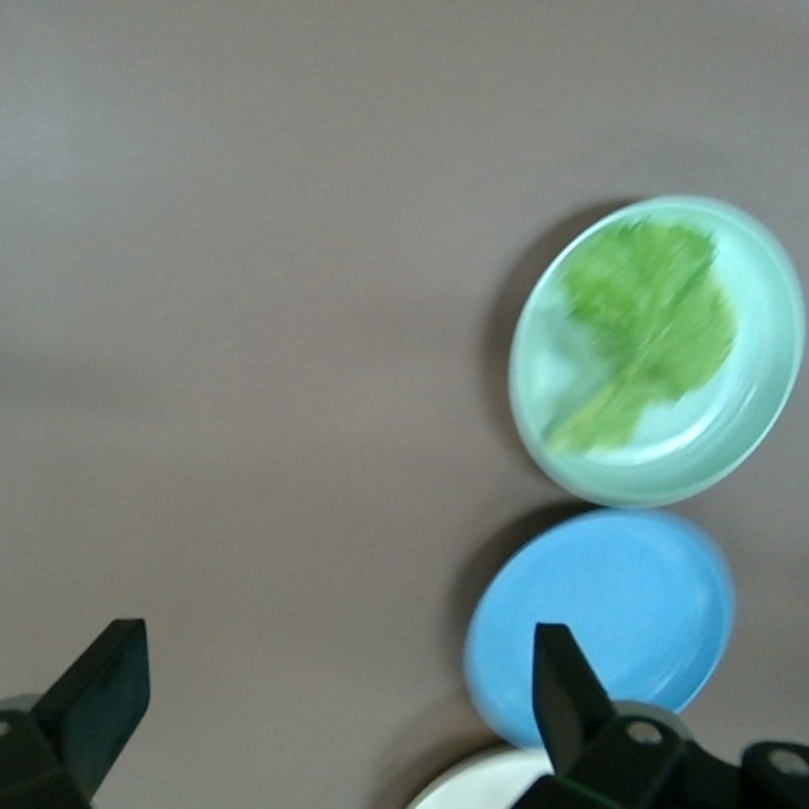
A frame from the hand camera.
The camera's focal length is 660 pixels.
> Pushing the lettuce at (x=644, y=329) from its right side in the image, would it travel toward the middle or the edge of the photo?
The middle
> From the middle of the image, which direction, left or right, should a sideways sweep go so that it reaches the border having never met the green plate at (x=762, y=407)?
Left
